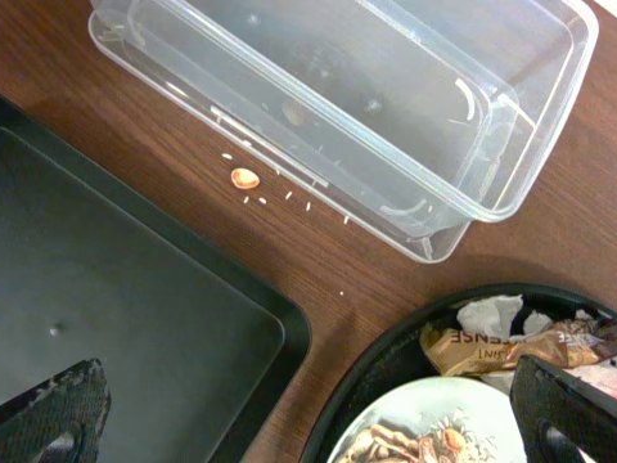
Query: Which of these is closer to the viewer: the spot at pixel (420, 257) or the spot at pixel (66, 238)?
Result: The spot at pixel (66, 238)
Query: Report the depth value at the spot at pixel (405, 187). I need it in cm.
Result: 30.5 centimetres
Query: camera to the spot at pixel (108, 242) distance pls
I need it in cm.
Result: 27.9 centimetres
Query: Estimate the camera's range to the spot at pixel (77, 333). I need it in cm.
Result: 26.3 centimetres
